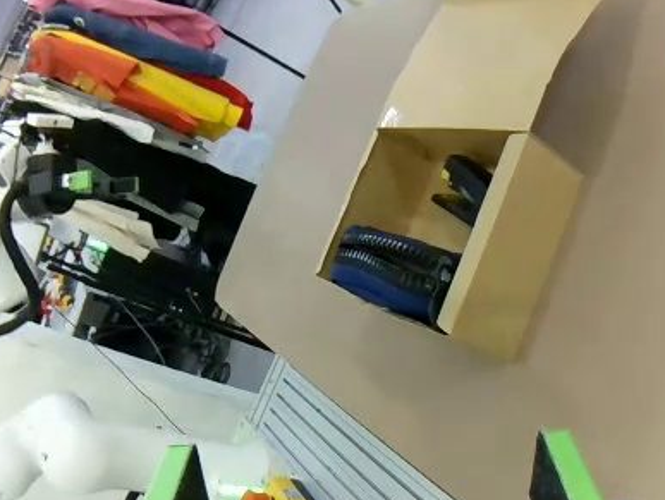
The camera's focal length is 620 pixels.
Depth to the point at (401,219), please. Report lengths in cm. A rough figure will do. 73
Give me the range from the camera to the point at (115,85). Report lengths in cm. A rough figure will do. 188
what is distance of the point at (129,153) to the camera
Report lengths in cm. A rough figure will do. 199
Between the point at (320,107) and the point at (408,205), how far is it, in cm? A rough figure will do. 40
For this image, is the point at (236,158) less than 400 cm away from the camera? yes
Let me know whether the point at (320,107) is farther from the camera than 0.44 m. yes
